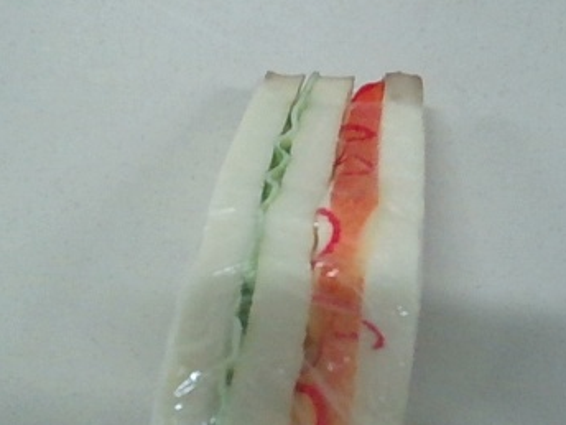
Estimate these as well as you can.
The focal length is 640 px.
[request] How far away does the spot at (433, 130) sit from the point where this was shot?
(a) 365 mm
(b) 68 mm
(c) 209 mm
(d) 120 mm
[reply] c
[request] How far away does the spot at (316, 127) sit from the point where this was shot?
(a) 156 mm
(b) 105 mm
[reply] a
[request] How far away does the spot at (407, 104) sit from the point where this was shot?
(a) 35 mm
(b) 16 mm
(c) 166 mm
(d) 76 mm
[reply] c
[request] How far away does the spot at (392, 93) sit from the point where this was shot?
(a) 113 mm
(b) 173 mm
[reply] b
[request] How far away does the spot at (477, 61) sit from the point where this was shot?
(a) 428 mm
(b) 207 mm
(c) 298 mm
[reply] b
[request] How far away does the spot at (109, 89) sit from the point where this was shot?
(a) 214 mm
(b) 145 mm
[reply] a
